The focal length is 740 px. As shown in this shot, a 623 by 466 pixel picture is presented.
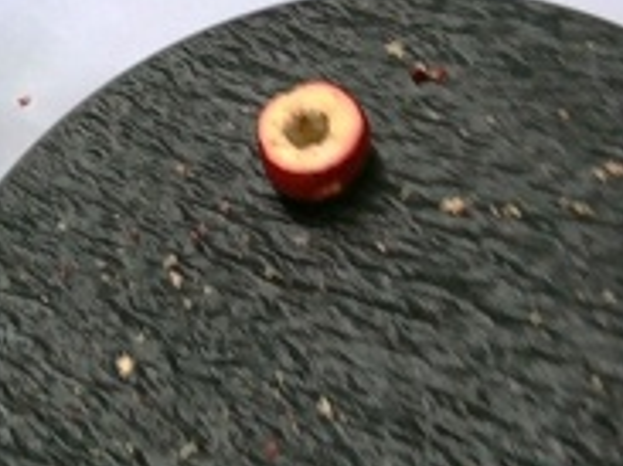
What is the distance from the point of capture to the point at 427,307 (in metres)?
0.17

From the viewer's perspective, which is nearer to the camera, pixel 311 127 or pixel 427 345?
pixel 427 345

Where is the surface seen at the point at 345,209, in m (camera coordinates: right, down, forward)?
(0.008, -0.006, 0.190)

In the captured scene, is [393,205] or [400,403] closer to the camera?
[400,403]

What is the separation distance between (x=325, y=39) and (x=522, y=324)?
3.87 inches

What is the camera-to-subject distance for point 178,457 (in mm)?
164

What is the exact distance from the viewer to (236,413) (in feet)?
0.55

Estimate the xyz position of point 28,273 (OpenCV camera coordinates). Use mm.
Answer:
(-75, 11, 190)

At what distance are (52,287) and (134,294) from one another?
0.02m

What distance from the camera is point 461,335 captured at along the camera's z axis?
16.6 cm

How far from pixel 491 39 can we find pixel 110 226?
114 millimetres

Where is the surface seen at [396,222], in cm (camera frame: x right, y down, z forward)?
(2.1, -0.3, 18.5)

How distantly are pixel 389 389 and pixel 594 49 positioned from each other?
0.10 meters

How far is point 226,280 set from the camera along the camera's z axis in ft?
0.61

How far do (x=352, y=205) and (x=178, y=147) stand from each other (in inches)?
2.11

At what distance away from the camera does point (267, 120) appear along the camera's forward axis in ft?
0.61

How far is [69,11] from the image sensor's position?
10.97 inches

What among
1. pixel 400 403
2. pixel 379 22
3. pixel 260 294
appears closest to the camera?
pixel 400 403

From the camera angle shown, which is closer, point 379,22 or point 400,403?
point 400,403

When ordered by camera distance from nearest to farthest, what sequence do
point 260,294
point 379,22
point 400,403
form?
1. point 400,403
2. point 260,294
3. point 379,22

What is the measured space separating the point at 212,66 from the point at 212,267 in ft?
0.21

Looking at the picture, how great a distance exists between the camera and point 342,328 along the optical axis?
0.570 ft

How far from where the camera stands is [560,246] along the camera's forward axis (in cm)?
17.1
